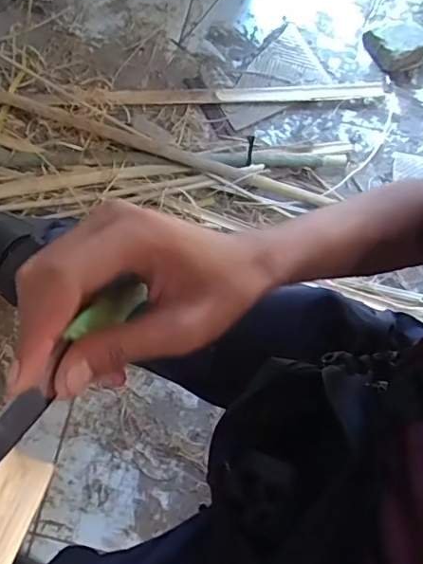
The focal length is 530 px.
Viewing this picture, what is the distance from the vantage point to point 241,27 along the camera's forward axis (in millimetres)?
1218

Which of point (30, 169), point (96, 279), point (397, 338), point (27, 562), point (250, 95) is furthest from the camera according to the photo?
point (250, 95)

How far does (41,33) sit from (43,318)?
3.871 feet

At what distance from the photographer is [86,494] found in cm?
94.4

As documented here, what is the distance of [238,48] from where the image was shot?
1199 millimetres

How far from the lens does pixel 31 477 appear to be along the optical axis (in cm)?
22.6

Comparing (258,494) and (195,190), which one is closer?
(258,494)

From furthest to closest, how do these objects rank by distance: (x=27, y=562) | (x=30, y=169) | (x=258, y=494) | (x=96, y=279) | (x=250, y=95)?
(x=250, y=95) → (x=30, y=169) → (x=27, y=562) → (x=258, y=494) → (x=96, y=279)

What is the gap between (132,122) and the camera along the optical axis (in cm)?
107.7

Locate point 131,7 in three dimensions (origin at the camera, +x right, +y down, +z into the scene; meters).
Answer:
(-0.194, -0.665, 1.228)

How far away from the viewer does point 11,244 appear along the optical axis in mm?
937

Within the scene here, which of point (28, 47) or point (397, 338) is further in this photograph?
point (28, 47)

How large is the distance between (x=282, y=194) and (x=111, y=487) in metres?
0.633

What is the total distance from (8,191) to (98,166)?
7.27 inches

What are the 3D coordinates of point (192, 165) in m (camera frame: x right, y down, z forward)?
(-0.039, -0.236, 1.048)

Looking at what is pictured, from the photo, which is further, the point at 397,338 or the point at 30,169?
the point at 30,169

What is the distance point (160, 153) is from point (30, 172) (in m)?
0.265

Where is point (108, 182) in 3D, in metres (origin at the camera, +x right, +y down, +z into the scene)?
(-0.207, -0.201, 1.044)

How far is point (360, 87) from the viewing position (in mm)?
1172

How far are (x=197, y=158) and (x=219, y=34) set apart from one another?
0.379 meters

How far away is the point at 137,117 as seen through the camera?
1085mm

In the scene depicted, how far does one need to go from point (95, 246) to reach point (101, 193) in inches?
33.35

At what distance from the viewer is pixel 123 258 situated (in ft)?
0.771
